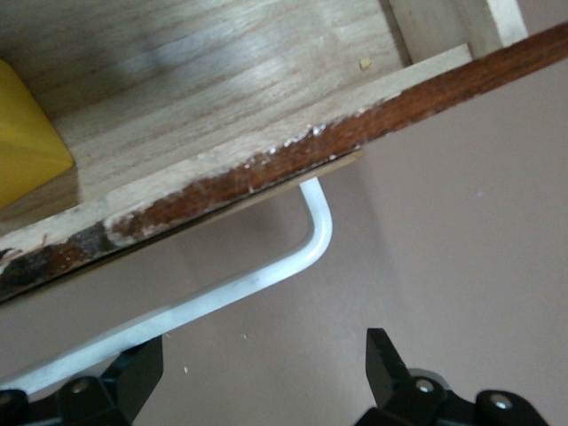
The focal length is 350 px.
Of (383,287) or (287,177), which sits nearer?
(287,177)

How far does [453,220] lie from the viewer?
11.79 inches

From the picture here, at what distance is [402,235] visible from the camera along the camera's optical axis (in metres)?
0.295

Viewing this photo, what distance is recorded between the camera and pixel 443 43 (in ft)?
0.543

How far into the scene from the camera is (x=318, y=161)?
0.340 ft

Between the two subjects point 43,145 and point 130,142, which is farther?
point 130,142

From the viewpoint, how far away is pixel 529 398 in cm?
31.4

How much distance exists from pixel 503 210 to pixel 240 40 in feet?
0.859

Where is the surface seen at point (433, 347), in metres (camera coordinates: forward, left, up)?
(0.302, -0.130, -0.116)

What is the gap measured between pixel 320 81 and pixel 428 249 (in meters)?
0.173

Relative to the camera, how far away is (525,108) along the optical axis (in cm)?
30.2

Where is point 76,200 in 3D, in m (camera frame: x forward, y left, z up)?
(0.208, 0.128, 0.010)

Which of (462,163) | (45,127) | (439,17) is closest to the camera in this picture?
(439,17)

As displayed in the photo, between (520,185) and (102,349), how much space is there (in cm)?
33.8

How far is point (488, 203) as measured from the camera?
11.89 inches

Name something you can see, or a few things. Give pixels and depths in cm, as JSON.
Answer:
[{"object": "white handle", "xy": [266, 274], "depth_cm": 14.1}]

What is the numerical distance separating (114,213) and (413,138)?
0.257 meters

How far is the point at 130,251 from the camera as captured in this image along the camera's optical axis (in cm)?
11.9
